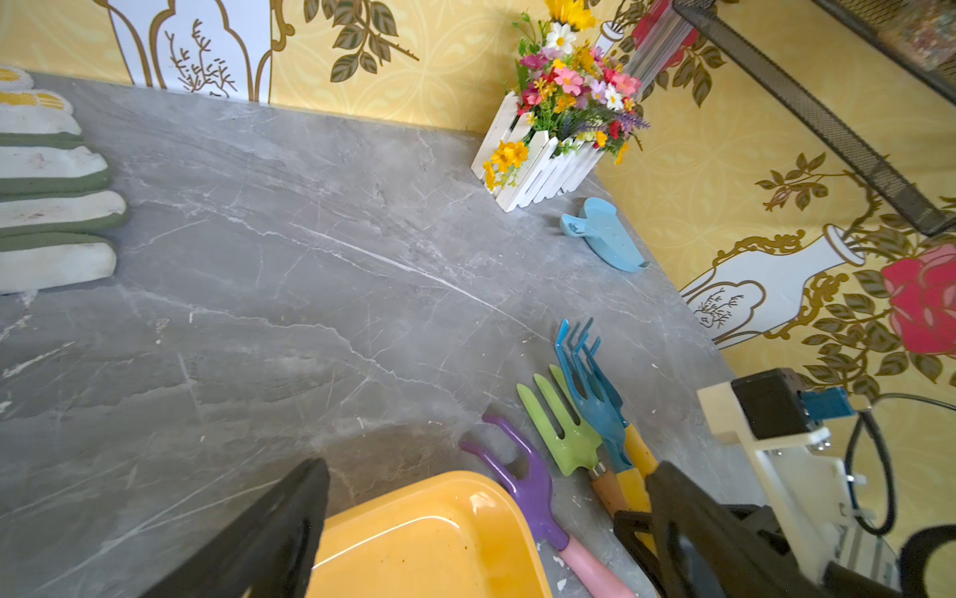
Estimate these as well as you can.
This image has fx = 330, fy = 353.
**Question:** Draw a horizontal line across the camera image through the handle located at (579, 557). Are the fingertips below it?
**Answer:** No.

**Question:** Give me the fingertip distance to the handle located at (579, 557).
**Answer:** Roughly 24.6 centimetres.

